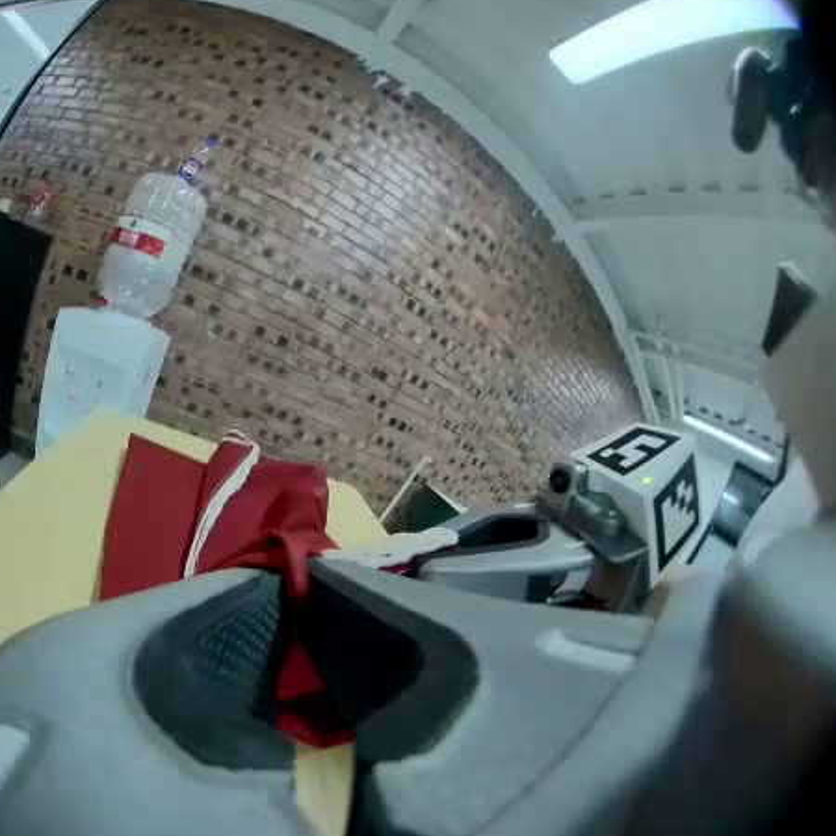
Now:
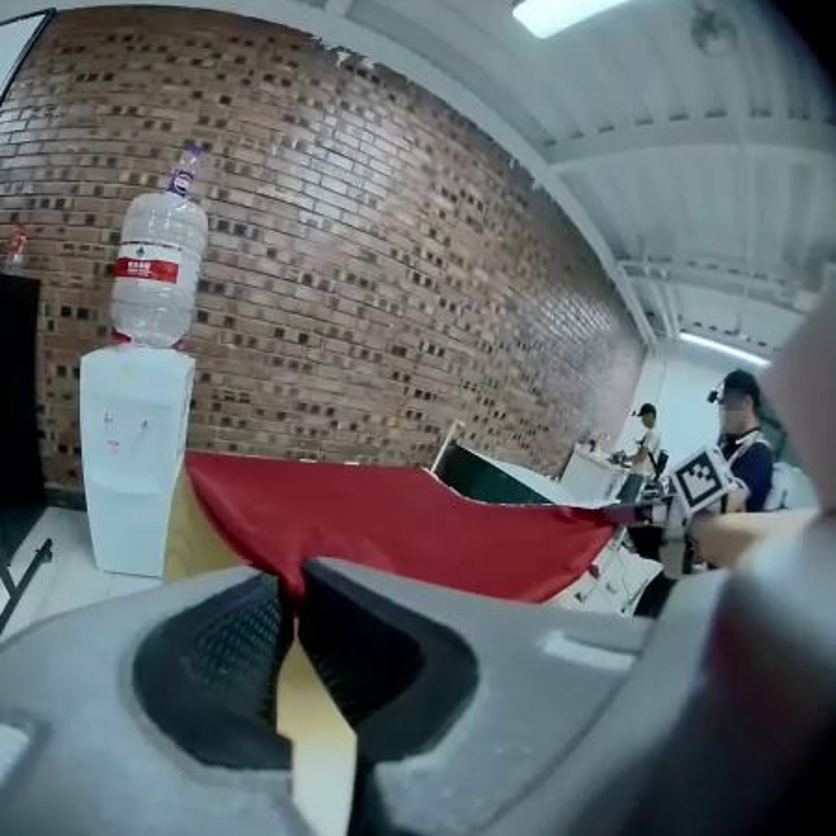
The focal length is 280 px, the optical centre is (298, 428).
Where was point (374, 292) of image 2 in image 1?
[363, 310]
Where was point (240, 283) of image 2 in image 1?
[232, 275]
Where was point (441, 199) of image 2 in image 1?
[451, 232]
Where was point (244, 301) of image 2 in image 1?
[232, 294]
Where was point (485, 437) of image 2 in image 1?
[459, 483]
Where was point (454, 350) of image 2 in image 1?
[438, 385]
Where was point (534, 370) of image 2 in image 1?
[522, 424]
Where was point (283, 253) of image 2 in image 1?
[279, 255]
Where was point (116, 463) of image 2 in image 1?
[67, 415]
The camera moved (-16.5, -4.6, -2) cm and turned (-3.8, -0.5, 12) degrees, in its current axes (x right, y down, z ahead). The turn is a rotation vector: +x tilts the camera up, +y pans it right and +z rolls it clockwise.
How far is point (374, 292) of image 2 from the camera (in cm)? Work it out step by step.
Same point in image 1: (363, 310)
Lens distortion: too large to triangulate
Estimated depth ≈ 117.6 cm
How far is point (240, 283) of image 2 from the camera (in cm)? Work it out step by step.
Same point in image 1: (232, 275)
Lens distortion: too large to triangulate
Estimated depth ≈ 102.7 cm
